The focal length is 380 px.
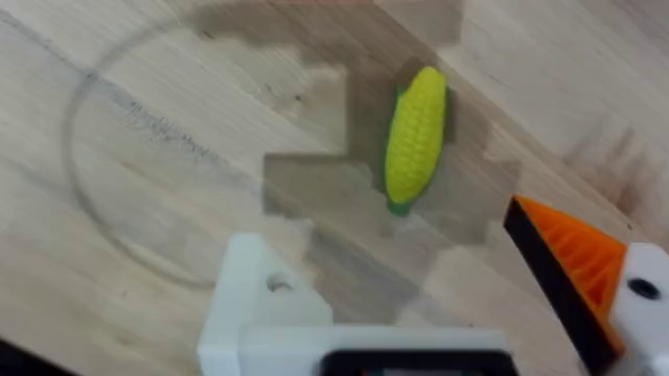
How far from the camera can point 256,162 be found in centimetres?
26.5

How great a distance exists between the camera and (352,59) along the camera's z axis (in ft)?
0.814

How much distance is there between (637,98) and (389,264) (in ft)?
0.681

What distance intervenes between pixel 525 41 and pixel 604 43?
0.054 meters

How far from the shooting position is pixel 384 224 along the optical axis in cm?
28.2

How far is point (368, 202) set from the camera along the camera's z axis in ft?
0.908

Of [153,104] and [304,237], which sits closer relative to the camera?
[153,104]

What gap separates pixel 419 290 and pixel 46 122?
291 millimetres

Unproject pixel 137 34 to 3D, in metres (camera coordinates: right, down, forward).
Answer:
(-0.122, -0.098, 0.239)

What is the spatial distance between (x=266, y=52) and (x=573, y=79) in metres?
0.206

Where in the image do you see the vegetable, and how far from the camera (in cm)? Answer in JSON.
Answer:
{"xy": [415, 133], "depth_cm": 23.6}

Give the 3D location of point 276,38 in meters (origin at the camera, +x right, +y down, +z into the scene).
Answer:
(-0.035, -0.098, 0.243)

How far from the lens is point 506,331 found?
12.43 inches

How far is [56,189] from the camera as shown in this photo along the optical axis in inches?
10.44

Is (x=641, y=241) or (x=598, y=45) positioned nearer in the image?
(x=598, y=45)

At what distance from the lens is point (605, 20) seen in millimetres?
247

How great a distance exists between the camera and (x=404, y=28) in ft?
0.800

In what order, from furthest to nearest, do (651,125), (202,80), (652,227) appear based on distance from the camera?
(652,227) > (651,125) > (202,80)
